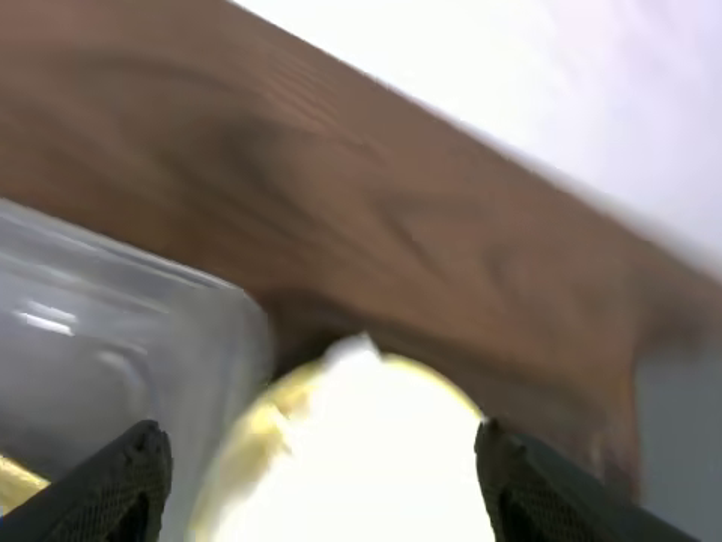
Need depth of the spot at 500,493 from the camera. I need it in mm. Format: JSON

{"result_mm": 88}

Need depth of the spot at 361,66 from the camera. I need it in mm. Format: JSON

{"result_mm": 348}

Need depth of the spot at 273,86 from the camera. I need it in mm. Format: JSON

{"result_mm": 310}

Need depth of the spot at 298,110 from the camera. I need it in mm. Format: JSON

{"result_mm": 314}

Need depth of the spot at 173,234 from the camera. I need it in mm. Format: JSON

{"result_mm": 248}

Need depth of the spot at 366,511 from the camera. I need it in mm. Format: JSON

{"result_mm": 239}

